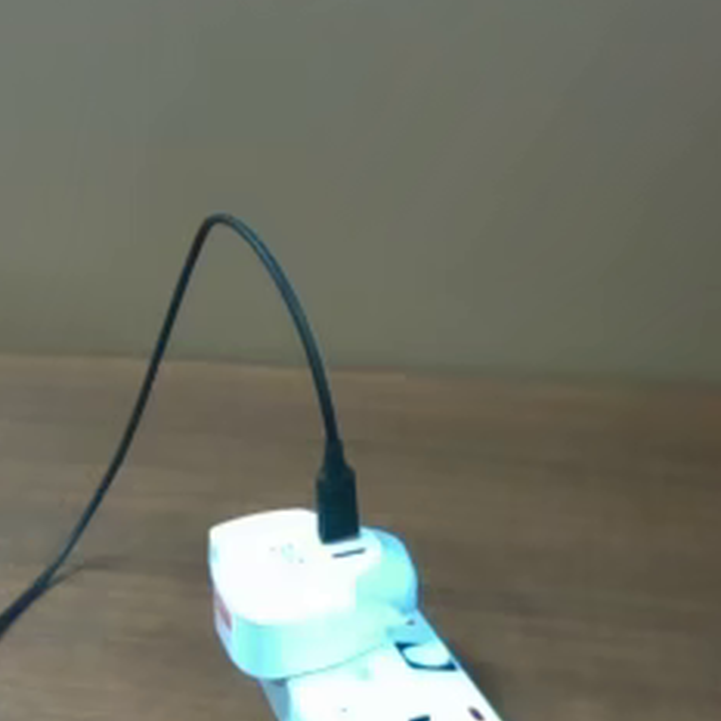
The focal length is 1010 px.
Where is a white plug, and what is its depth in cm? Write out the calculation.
Pixel: (317, 598)
Endpoints: (216, 607), (413, 568)
Span in the image = √((413 − 216)² + (607 − 568)²) = 201 px
Real span ≈ 7.0 cm
Distance from the camera = focal length × real span ÷ span in the image = 1010 × 7.0 ÷ 201 = 35.2 cm
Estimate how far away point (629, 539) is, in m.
0.468
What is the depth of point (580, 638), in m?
0.405
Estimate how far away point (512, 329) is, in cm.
63.0
